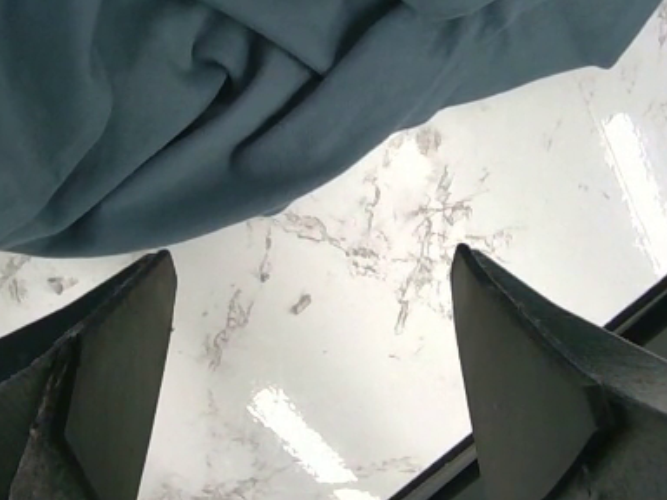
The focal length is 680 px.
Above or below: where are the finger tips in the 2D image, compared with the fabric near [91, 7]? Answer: below
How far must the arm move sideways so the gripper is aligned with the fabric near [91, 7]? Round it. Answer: left by 3 inches
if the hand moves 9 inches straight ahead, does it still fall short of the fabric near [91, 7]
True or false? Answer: false
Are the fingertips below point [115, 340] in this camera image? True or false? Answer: false
